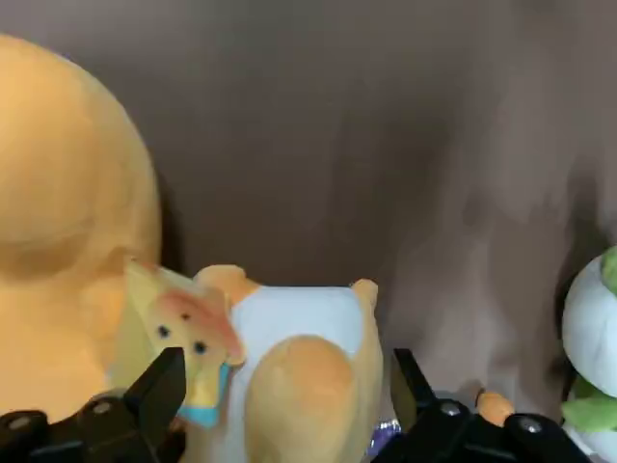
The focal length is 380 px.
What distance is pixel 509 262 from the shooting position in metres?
0.34

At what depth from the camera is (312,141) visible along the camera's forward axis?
0.928 feet

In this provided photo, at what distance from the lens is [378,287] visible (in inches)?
12.39

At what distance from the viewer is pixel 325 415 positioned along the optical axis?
152 millimetres

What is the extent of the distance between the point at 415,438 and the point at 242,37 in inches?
10.46

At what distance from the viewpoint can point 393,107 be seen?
294mm

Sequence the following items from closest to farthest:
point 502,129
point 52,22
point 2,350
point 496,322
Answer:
1. point 2,350
2. point 52,22
3. point 502,129
4. point 496,322

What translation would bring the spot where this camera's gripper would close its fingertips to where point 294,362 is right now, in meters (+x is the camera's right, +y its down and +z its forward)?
(0.001, 0.004, 0.006)

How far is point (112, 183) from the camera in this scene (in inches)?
6.89

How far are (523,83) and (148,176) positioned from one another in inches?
12.17

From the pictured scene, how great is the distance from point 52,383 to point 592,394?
0.40 metres

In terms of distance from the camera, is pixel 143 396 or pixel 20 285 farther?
pixel 20 285

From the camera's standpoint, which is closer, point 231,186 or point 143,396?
point 143,396

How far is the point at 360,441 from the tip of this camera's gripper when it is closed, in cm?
5.5

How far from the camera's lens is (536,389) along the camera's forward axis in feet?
1.22

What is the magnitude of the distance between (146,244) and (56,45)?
0.490ft

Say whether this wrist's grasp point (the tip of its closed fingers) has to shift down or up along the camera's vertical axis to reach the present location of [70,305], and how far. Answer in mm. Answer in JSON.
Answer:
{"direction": "up", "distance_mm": 20}

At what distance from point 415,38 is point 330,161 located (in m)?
0.12

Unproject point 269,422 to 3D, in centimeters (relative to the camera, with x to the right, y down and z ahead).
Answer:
(-1.7, 7.8, 15.7)

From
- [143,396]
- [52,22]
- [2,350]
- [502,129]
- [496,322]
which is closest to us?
[143,396]

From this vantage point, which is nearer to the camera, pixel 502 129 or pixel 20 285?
pixel 20 285

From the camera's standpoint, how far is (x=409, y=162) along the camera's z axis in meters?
0.30

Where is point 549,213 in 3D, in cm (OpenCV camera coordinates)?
(22.2, -2.2, 34.4)

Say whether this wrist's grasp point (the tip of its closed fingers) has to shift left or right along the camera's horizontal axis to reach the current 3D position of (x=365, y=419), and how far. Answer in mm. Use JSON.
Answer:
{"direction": "right", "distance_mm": 35}

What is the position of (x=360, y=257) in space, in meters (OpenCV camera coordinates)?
(0.041, 0.016, 0.306)

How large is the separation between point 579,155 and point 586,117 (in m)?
0.03

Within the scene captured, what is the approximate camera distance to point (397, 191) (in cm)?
30.5
